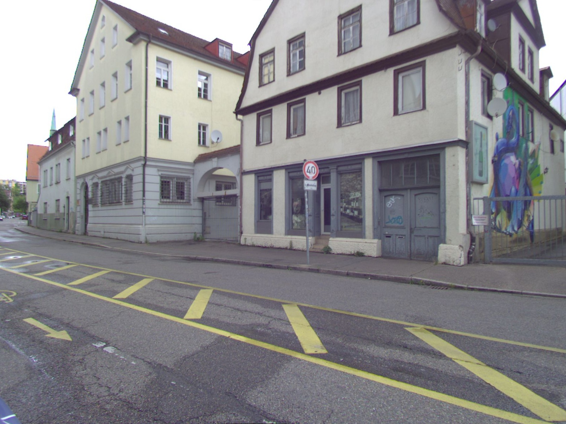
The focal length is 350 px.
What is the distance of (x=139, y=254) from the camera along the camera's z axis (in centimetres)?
1457

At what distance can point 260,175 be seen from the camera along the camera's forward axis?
16.6 metres

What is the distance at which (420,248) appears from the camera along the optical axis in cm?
1185

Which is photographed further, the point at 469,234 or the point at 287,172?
the point at 287,172

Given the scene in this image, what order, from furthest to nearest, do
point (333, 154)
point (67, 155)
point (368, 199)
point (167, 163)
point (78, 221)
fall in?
point (67, 155) > point (78, 221) > point (167, 163) > point (333, 154) > point (368, 199)

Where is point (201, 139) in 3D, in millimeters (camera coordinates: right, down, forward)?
(-5012, -4337, 21254)

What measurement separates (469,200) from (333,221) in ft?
15.2

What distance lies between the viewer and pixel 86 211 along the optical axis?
84.8 ft

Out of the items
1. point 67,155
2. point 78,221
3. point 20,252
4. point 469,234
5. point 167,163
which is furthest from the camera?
point 67,155

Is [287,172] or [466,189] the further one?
[287,172]

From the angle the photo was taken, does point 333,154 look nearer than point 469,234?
No

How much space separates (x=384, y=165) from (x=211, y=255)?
23.8 ft

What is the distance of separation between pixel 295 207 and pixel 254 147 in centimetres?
384

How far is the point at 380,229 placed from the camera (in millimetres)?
12692

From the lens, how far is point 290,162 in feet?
50.5

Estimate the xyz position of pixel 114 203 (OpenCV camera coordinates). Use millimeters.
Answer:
(-10301, -495, 20916)

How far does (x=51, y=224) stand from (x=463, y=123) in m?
34.9

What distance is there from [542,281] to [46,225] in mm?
39029

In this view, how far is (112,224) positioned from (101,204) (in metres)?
2.42

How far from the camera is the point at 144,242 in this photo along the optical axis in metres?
18.5

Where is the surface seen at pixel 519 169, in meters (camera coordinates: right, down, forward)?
(9.66, -1.71, 15.14)

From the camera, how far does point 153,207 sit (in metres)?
19.0

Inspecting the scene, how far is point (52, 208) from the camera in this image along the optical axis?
32409 millimetres
